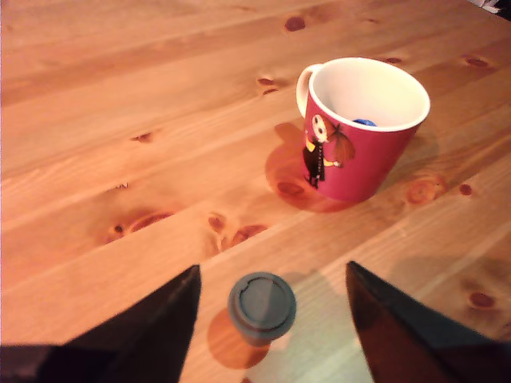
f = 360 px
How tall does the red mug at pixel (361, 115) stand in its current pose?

81 millimetres.

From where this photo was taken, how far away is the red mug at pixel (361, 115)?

295 millimetres.

